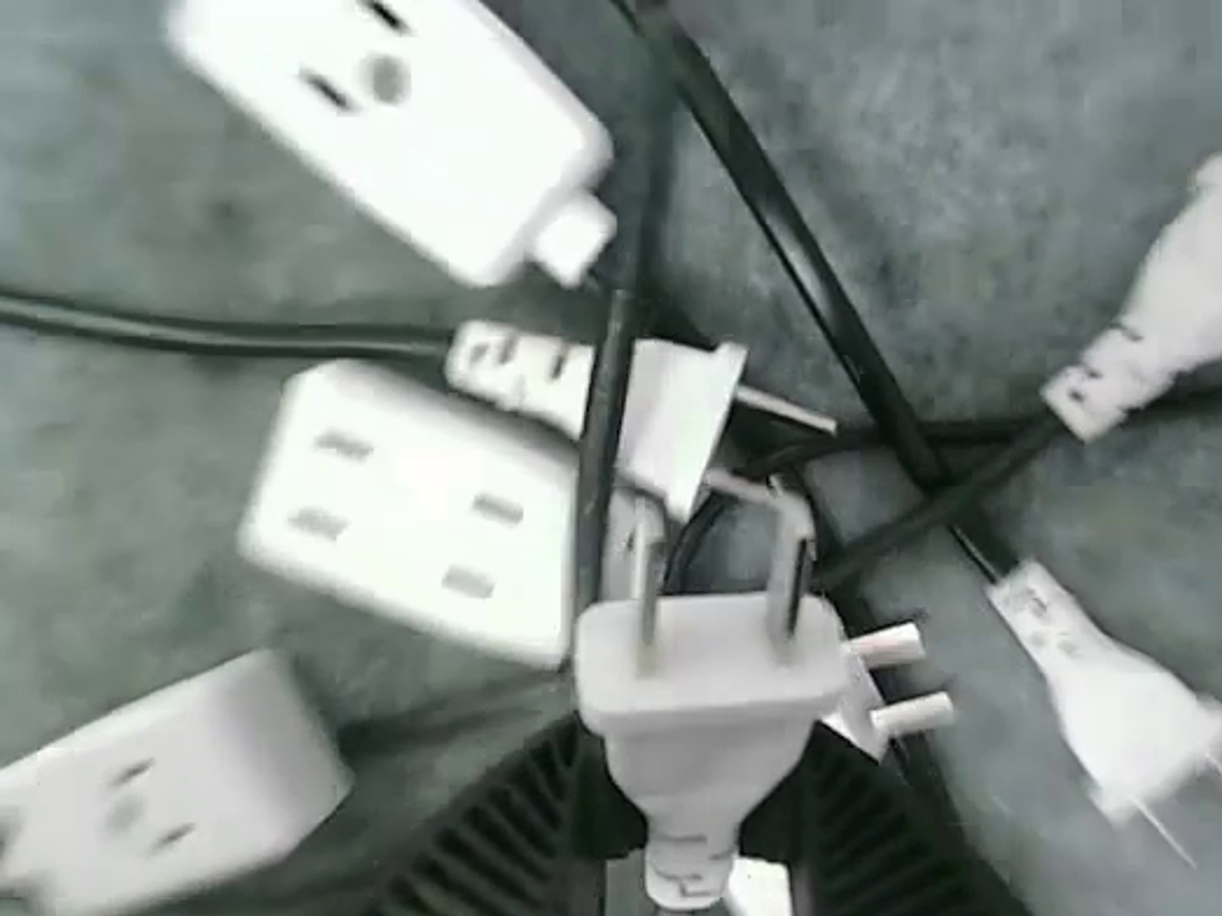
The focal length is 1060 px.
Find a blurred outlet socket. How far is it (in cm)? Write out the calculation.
Pixel: (141, 797)
Endpoints: (123, 707), (200, 890)
Apparent size = sqrt((200 - 123)^2 + (890 - 707)^2) = 199 px
Real size ≈ 3.7 cm
Depth = focal length * real size / apparent size = 1060 * 3.7 / 199 = 19.7 cm
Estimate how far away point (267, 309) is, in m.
0.186
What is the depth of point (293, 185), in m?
0.180
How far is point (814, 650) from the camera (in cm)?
10.2
